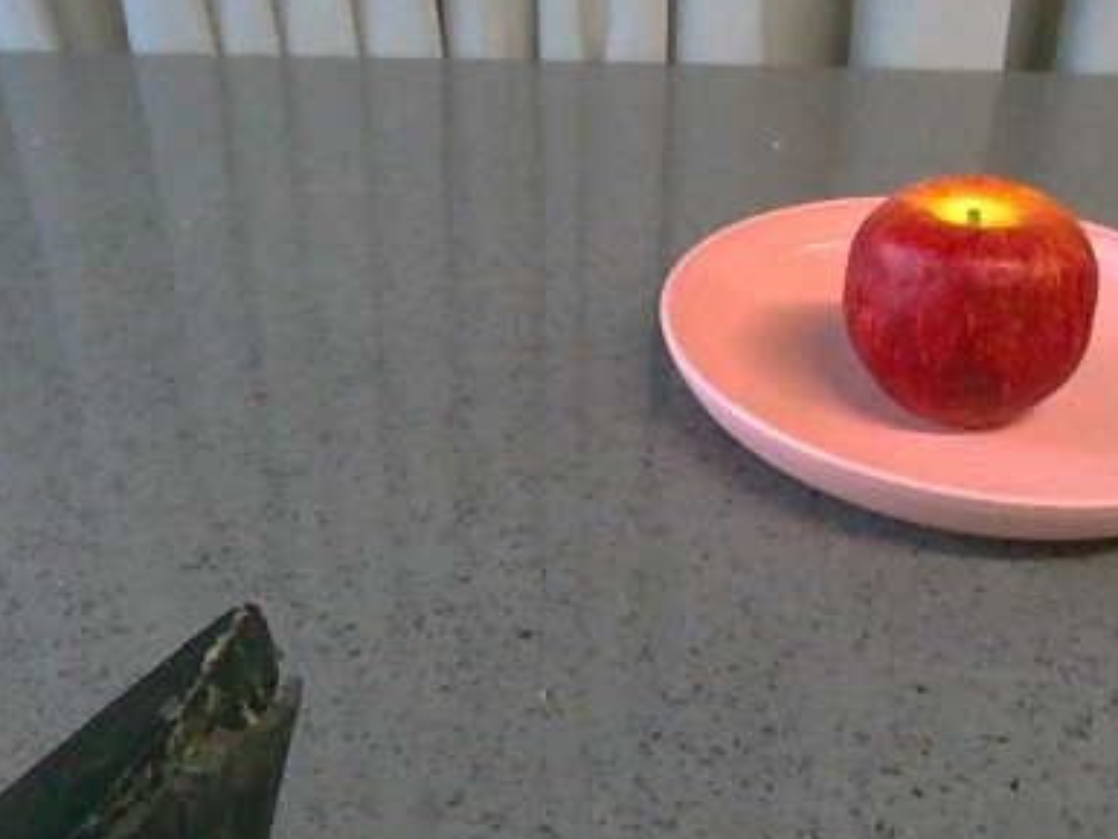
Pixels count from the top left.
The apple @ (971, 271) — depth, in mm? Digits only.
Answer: 308
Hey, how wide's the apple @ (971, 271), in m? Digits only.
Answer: 0.069
